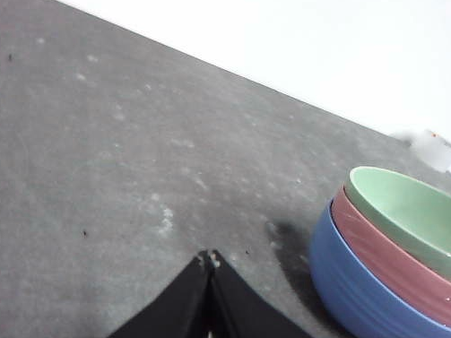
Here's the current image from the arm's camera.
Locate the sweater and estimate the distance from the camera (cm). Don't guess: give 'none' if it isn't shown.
none
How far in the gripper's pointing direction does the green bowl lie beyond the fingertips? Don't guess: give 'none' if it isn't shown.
~24.3 cm
